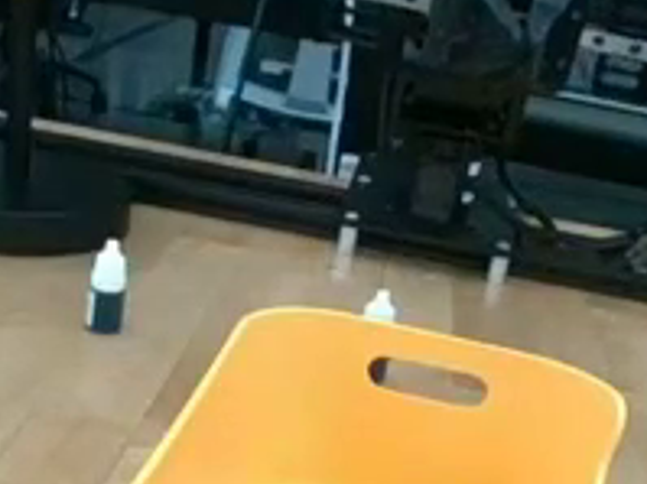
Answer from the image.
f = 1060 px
From the camera, how far is the spot at x=564, y=105? Measure in meters. Reply in plain English.
1.100 m or so.

From the camera, how far is the spot at x=573, y=157? Measure in meters. Reply in plain English.
1.070 m or so.

From the camera, how far is the spot at x=567, y=121? Measure in meters. Reply in plain English.
1.065 m or so.

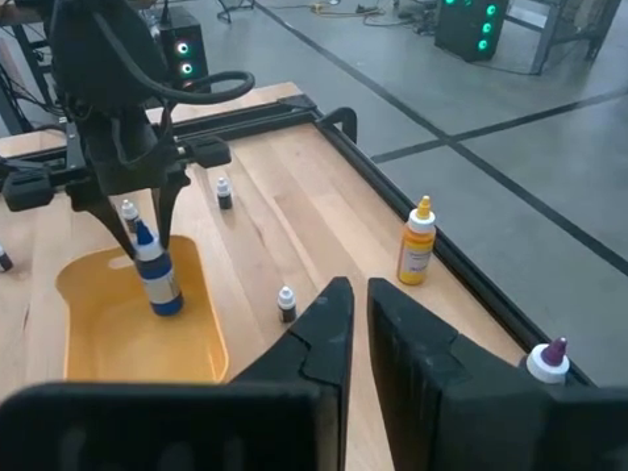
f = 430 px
From the camera, how far is the spot at x=402, y=154? Measure in meters. Reply in plain English.
2.285 m or so.

From the camera, how far is the spot at x=261, y=272? Measure in meters. Reply in plain English.
0.533 m or so.

From the camera, how far is the spot at x=283, y=109? Measure in meters. Reply in plain English.
0.833 m or so.

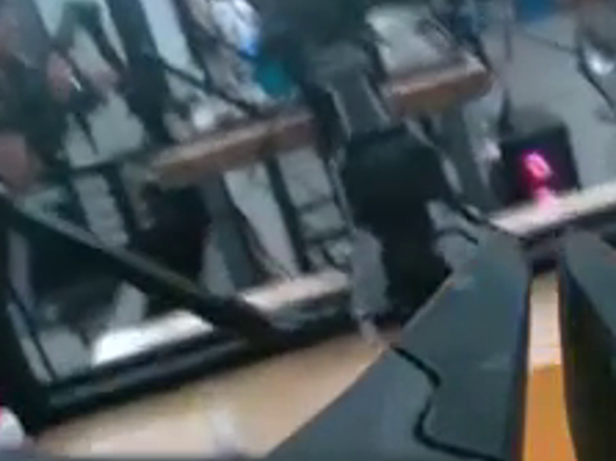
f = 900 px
From the camera, how far is the spot at x=247, y=219? Measure in meters. Reply in plain English.
2.268 m or so.

From the camera, how far is the spot at x=219, y=233? Measure in meters. Reply in plain English.
2.223 m or so.

From the camera, how far is the spot at x=241, y=269? Measure in meters. Reply in plain English.
2.288 m or so.

